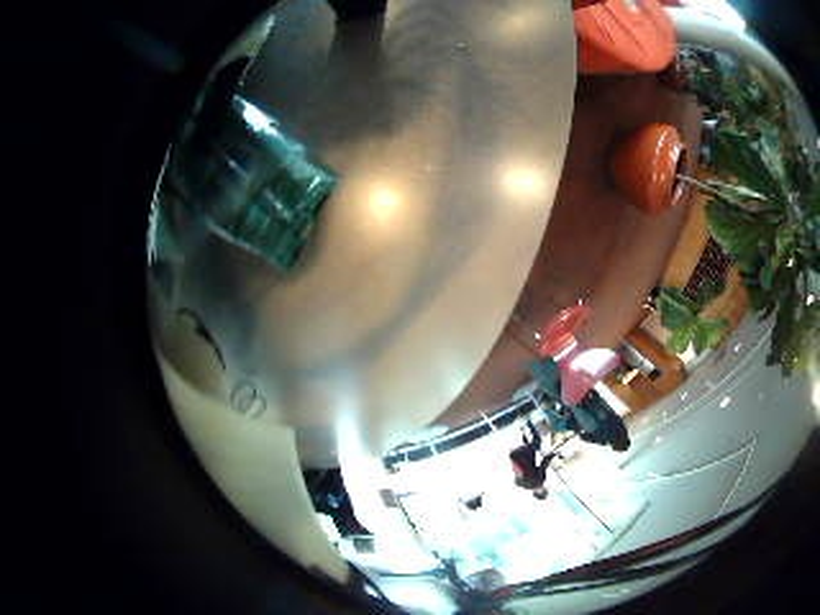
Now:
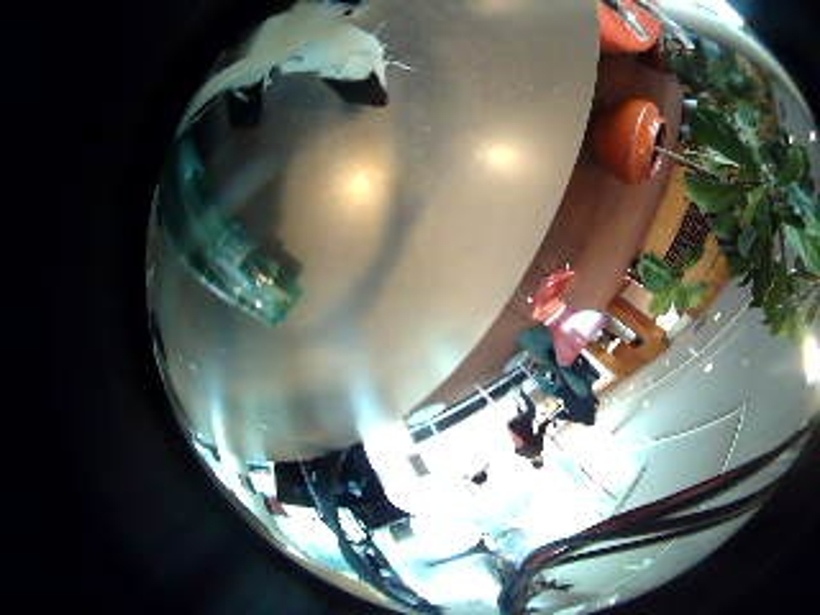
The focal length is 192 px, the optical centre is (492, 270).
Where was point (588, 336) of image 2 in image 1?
[595, 375]
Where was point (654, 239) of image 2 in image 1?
[675, 267]
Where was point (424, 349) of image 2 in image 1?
[374, 421]
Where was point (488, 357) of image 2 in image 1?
[495, 385]
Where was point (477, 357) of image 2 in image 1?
[484, 384]
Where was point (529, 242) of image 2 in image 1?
[478, 339]
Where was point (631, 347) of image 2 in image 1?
[649, 378]
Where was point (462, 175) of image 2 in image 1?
[355, 303]
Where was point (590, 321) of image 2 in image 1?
[599, 360]
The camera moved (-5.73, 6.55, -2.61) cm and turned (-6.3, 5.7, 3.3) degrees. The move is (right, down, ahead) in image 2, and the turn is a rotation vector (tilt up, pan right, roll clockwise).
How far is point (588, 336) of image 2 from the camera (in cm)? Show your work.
Match in image 1: (595, 375)
Lens distortion: too large to triangulate
Depth ≈ 118.4 cm
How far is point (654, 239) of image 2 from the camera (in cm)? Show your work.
Match in image 1: (675, 267)
Lens distortion: too large to triangulate
Depth ≈ 430.4 cm
